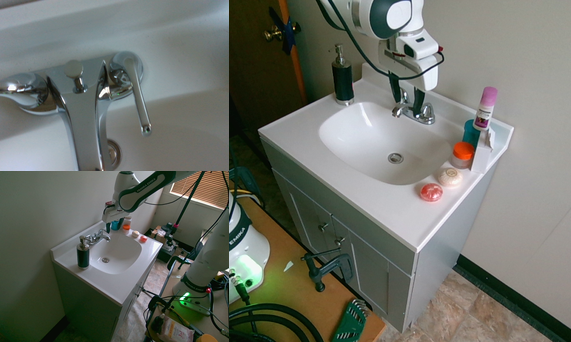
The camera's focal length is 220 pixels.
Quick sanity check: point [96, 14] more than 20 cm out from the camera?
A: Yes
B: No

A

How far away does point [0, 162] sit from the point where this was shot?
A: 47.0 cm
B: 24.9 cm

B

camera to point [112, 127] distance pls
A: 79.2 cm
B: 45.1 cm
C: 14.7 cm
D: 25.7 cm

D

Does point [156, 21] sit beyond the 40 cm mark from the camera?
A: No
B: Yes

A

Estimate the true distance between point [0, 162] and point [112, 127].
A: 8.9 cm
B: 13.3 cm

B

